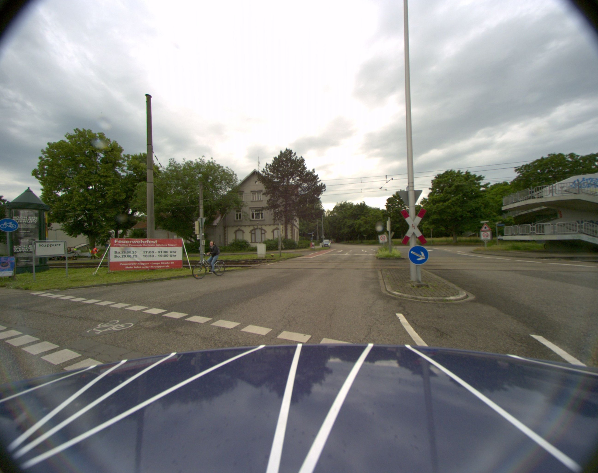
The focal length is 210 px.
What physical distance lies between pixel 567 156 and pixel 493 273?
45.5m

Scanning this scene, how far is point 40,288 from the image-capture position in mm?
8392

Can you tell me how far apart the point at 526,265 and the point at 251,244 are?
3551 cm

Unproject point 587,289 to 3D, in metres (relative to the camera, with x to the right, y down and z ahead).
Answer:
(8.53, 1.50, 6.24)

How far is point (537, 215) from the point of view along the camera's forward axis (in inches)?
1277

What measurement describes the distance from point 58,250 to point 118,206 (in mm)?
38785

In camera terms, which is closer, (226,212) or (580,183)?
(580,183)

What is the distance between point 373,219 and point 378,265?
159 ft

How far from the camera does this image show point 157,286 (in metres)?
8.57

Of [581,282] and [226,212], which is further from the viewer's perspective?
[226,212]

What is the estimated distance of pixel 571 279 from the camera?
25.9 feet

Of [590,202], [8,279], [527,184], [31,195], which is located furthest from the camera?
[527,184]

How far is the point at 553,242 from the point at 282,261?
22726 millimetres

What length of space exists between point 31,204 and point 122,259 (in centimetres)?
785

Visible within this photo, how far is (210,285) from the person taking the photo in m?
8.39

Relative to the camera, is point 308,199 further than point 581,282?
Yes

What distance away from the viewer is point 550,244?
17.5 m

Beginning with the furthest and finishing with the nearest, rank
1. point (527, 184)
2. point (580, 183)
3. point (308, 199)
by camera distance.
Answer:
point (527, 184) > point (308, 199) > point (580, 183)

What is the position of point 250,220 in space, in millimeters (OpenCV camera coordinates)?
(-9400, -3471, 39610)

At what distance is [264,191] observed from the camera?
39.4 metres

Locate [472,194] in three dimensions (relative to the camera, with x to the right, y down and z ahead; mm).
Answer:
(28779, -7339, 35139)

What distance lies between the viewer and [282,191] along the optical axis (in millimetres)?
38502

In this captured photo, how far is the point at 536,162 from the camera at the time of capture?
122 ft
